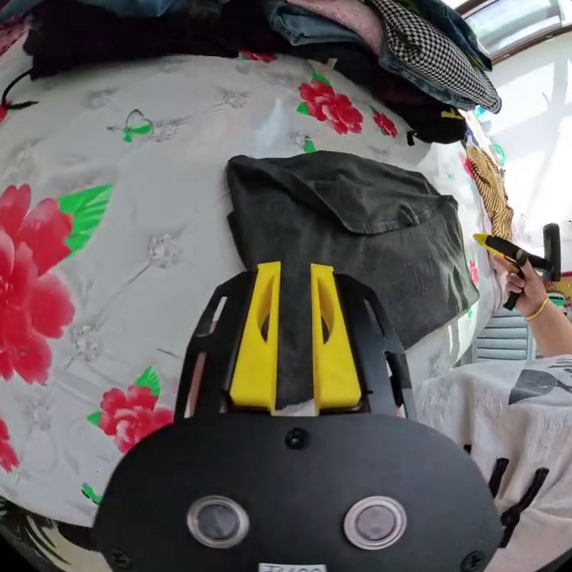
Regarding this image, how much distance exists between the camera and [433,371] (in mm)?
378

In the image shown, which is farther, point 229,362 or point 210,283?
point 210,283

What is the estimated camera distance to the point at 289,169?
0.892 ft

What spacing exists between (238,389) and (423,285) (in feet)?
1.405

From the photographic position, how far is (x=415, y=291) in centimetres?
37.4

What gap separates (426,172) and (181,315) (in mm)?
645

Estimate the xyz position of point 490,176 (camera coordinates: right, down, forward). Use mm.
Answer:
(1033, -531, 733)

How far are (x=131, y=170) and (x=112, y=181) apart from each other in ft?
0.079

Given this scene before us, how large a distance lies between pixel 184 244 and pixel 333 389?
0.701 feet

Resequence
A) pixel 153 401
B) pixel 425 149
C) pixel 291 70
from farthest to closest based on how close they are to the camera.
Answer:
1. pixel 425 149
2. pixel 291 70
3. pixel 153 401

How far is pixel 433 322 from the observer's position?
0.392 metres

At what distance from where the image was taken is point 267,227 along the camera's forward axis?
0.839 ft

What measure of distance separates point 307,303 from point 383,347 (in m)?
0.196

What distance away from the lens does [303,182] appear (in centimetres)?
26.6

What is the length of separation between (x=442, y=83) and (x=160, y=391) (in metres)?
0.749

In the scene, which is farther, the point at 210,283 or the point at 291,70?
the point at 291,70

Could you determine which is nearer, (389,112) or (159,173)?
(159,173)

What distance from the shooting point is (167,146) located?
0.217 metres

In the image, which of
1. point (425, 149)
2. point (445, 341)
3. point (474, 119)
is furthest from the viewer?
point (474, 119)

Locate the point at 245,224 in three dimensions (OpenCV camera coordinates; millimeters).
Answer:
(-46, -68, 241)

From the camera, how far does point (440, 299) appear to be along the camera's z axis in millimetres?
412

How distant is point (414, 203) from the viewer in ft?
1.337

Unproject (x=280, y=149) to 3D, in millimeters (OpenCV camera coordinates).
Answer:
(-11, -196, 286)
